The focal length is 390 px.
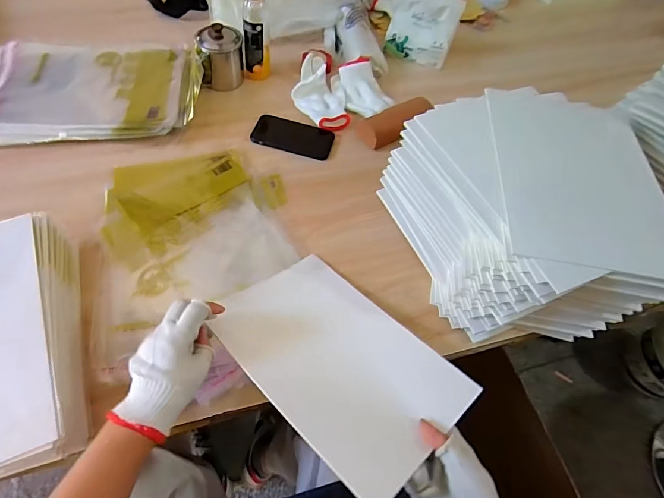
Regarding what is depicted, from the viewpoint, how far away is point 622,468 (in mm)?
1224

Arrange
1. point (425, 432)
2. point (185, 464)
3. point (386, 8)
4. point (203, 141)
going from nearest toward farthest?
point (425, 432) < point (185, 464) < point (203, 141) < point (386, 8)

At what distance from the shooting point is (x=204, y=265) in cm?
56.3

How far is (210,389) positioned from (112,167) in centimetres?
40.9

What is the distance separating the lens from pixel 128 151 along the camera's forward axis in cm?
64.2

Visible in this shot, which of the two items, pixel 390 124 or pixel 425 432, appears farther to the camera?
pixel 390 124

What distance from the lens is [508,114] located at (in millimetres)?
635

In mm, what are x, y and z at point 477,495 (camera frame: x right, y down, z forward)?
(135, 232, 375)

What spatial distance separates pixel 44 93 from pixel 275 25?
1.561 feet

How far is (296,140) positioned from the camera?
0.72m

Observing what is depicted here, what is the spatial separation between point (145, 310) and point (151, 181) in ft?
0.72

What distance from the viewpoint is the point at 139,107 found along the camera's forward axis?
2.206 ft

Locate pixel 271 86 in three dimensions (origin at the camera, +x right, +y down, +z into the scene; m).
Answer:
(-0.129, -0.340, 0.799)

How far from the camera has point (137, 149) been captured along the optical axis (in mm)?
647

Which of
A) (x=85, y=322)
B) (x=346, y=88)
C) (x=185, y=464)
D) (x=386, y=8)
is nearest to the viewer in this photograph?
(x=85, y=322)

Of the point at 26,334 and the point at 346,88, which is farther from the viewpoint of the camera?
the point at 346,88

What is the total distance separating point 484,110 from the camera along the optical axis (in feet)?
1.81

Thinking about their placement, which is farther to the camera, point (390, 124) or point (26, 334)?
point (390, 124)

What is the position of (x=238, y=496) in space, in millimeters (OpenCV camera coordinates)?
(-267, 701, 1074)

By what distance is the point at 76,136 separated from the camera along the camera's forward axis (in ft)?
2.09

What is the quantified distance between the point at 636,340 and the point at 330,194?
4.169 feet

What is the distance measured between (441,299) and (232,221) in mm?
339

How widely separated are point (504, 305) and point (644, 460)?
3.818ft
